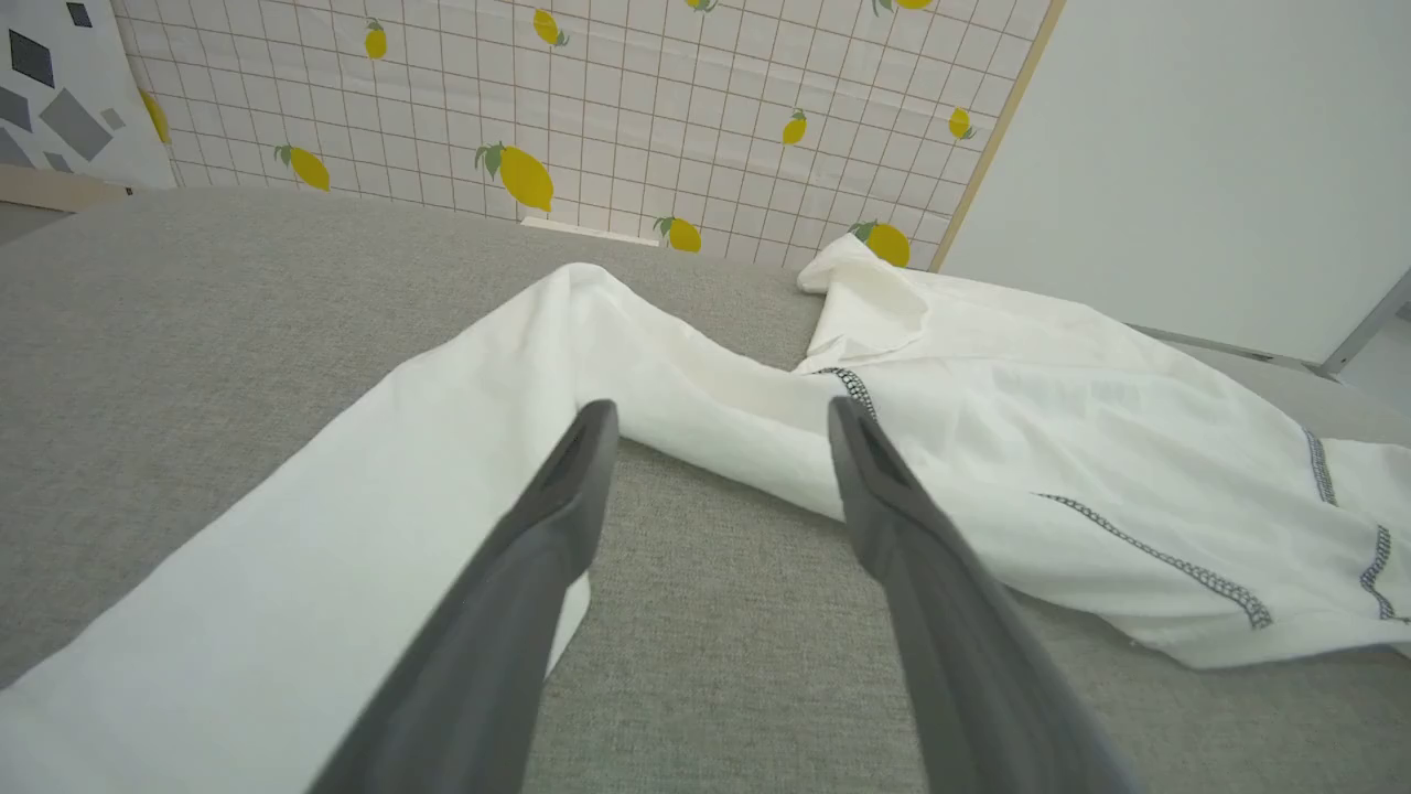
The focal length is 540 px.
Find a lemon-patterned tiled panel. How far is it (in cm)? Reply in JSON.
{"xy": [617, 99], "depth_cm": 76.4}
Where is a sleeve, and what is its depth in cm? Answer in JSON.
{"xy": [332, 551], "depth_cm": 15.7}
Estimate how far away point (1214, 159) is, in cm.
95.6
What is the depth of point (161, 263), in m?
0.26
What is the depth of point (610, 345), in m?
0.23
